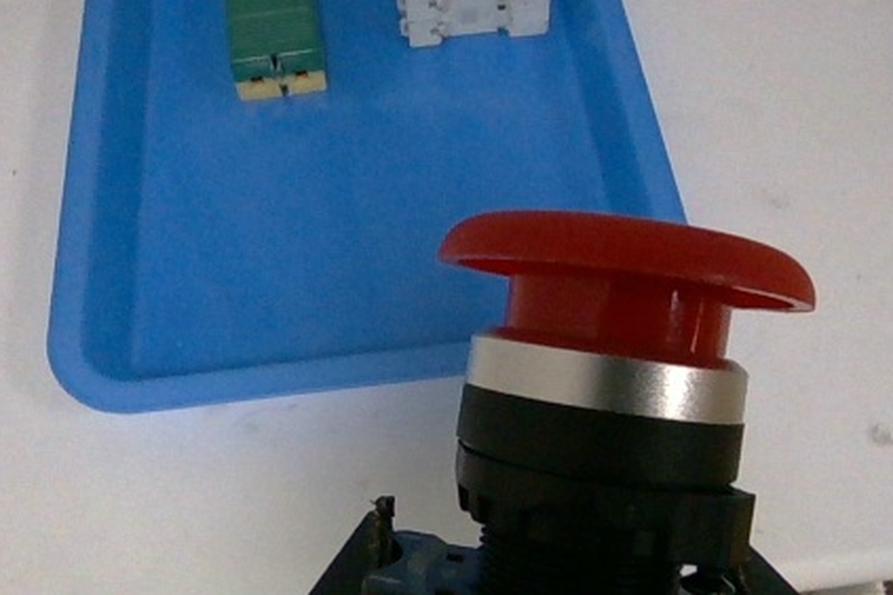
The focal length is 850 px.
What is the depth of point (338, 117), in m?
0.415
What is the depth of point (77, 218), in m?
0.352
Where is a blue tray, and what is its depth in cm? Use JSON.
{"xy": [248, 243], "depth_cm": 38.4}
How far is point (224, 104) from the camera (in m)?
0.420
